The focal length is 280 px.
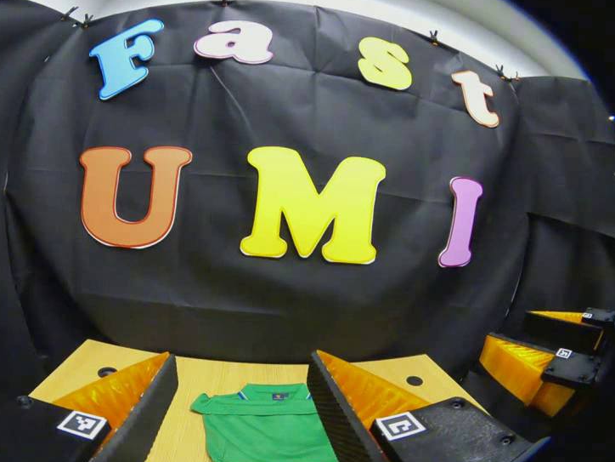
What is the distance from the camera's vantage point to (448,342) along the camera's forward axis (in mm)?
651

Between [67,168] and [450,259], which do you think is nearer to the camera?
[67,168]

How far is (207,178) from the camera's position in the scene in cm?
47.5

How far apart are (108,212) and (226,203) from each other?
249 mm

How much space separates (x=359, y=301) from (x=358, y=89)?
52.5 cm

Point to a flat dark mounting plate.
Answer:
(18, 450)

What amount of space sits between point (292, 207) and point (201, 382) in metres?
0.458

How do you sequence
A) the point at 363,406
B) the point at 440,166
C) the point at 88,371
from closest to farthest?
the point at 363,406
the point at 88,371
the point at 440,166

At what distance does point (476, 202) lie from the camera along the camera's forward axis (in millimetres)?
601

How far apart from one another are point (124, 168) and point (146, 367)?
488 millimetres

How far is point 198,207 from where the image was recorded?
0.483 m

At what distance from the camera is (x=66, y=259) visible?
0.423m

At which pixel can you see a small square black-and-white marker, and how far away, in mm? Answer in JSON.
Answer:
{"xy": [82, 424], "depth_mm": 38}

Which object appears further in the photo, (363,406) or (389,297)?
(389,297)

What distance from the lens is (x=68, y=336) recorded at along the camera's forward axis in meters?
0.444

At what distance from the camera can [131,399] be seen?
69 millimetres

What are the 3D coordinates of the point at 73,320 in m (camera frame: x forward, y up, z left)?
(0.452, -0.247, 0.569)

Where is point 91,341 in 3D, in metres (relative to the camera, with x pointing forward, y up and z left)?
(0.474, -0.319, 0.539)

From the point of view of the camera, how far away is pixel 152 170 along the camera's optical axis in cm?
45.1
